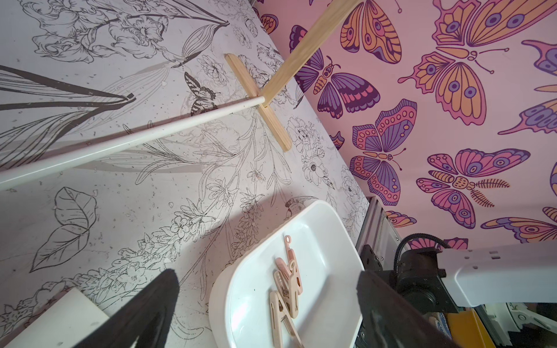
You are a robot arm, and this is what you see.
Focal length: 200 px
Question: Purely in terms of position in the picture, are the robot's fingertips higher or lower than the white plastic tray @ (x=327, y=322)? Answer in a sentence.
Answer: The robot's fingertips are higher in the picture.

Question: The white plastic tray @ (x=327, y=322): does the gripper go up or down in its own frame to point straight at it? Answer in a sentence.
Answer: For pointing at the white plastic tray @ (x=327, y=322), the required vertical shift in gripper coordinates is down.

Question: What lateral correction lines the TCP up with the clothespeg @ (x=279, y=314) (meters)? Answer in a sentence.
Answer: The arm's lateral step to align the jaws with the clothespeg @ (x=279, y=314) is 0.013 meters right.

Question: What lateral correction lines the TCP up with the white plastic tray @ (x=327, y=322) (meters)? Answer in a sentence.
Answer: The arm's lateral step to align the jaws with the white plastic tray @ (x=327, y=322) is 0.086 meters right.

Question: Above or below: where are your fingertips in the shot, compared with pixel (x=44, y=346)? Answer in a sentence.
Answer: In the shot, the fingertips are above pixel (x=44, y=346).

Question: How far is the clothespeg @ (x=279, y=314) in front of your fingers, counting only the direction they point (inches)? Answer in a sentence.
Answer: The fingertips would draw level with the clothespeg @ (x=279, y=314) after a forward move of 3.3 inches.

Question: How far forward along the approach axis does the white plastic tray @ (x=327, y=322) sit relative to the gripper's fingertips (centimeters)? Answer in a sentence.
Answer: The gripper's remaining advance to be level with the white plastic tray @ (x=327, y=322) is 9.8 centimeters.

